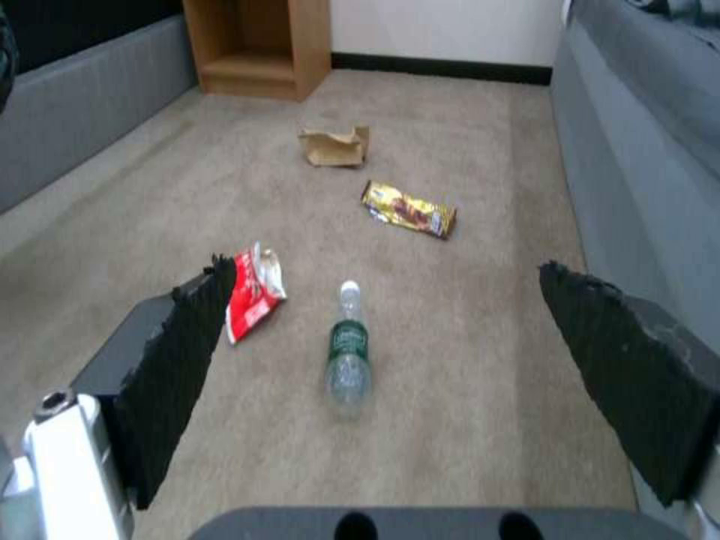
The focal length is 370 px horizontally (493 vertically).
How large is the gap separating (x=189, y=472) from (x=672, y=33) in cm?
71.1

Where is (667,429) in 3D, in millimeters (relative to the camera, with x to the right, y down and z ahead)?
(66, 26, 78)

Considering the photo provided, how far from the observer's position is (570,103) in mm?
873

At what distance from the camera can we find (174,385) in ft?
0.276

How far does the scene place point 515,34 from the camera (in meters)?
1.252

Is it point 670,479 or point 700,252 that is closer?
point 670,479

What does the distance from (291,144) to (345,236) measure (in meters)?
0.386

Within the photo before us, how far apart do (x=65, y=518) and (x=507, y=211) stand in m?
0.830

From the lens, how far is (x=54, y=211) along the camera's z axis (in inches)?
32.61

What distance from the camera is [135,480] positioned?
0.236 feet

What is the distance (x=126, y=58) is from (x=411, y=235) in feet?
3.126

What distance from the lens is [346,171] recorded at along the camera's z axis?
3.021 ft

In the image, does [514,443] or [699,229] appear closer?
[699,229]

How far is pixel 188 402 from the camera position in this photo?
9.1cm

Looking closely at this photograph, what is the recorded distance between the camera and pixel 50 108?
0.886 m

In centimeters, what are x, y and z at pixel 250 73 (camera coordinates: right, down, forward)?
(-37.8, -50.7, 124.3)

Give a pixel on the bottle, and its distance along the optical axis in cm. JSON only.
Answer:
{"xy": [348, 353], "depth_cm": 47.3}

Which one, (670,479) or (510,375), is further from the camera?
(510,375)
